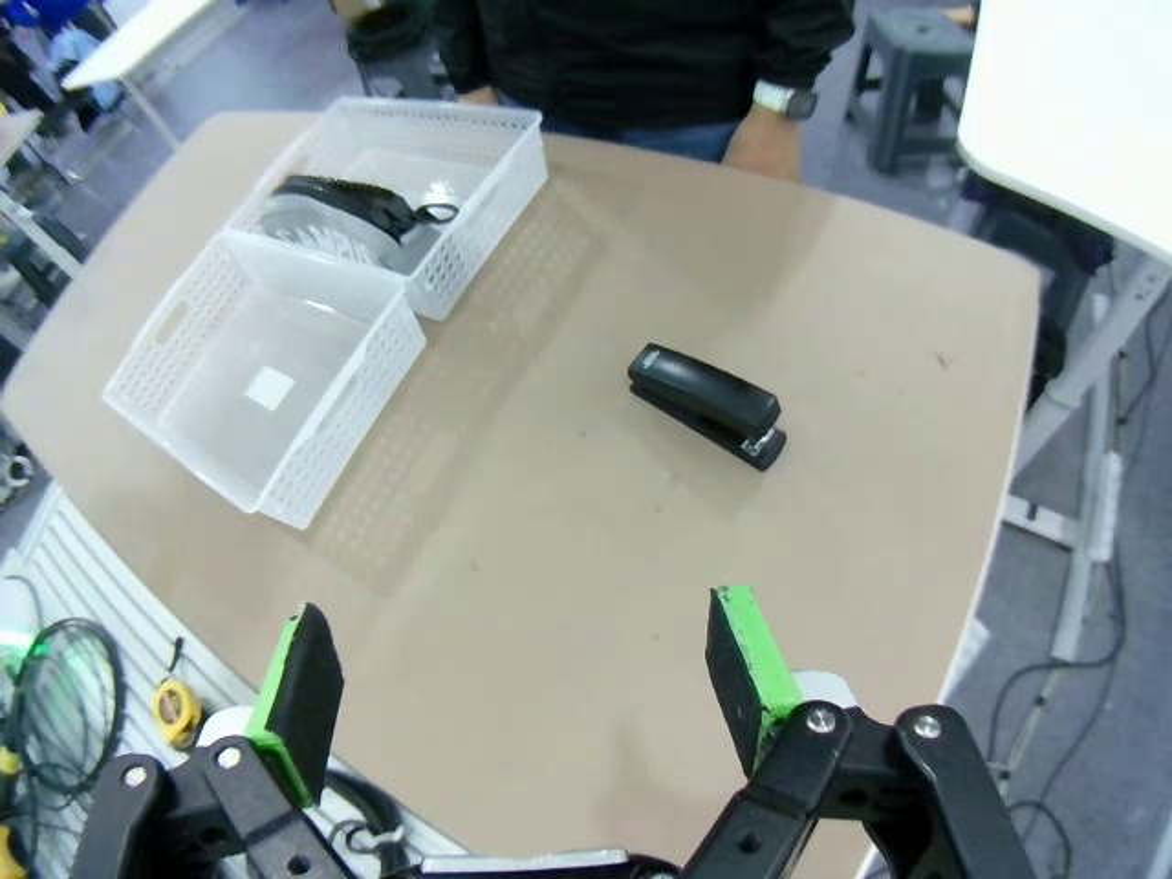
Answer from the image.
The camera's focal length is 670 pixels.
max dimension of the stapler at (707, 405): 11.9 centimeters
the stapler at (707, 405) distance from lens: 42.7 centimeters
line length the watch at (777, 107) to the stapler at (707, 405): 36.4 centimeters
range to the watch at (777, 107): 57.9 centimeters
